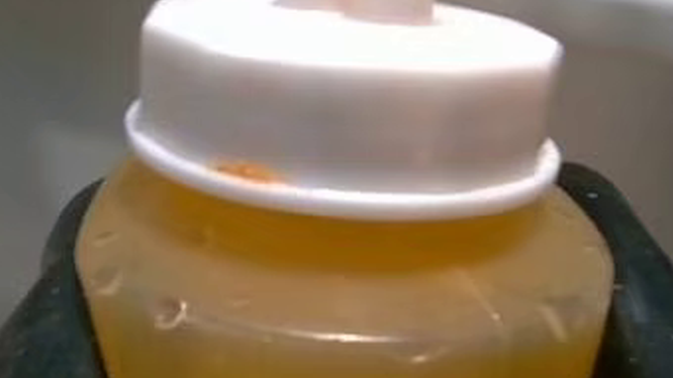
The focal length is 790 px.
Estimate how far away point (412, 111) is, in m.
0.056
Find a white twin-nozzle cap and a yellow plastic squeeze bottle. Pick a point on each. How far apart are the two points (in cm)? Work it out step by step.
White twin-nozzle cap: pixel (331, 94), depth ~ 5.6 cm
Yellow plastic squeeze bottle: pixel (349, 287), depth ~ 5.8 cm
Difference across the image ~ 1.4 cm
Depth difference = 5.8 - 5.6 = 0.2 cm
Distance = sqrt(difference across the image**2 + depth difference**2) = sqrt(1.4**2 + 0.2**2) = 1.4 cm
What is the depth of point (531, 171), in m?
0.063
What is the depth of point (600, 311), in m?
0.062
